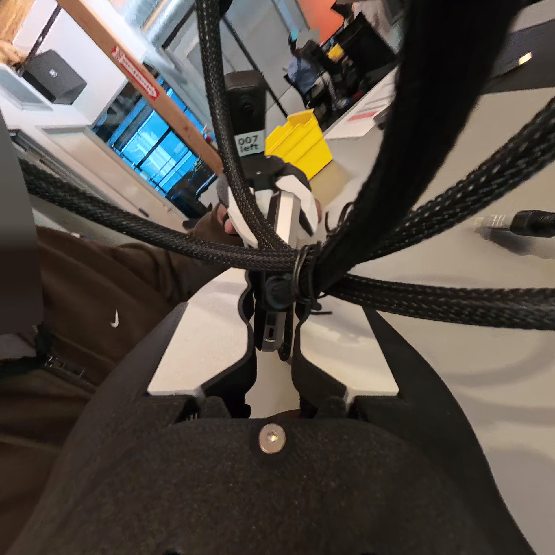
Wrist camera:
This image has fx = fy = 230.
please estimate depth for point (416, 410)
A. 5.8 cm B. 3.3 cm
A. 5.8 cm
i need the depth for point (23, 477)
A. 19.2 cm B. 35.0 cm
A. 19.2 cm
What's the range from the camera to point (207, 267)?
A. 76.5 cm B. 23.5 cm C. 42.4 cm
C. 42.4 cm
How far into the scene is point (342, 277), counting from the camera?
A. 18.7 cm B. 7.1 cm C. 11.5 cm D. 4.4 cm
B. 7.1 cm
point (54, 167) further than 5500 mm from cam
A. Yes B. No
B. No
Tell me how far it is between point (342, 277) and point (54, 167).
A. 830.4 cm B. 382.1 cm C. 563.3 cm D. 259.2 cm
B. 382.1 cm
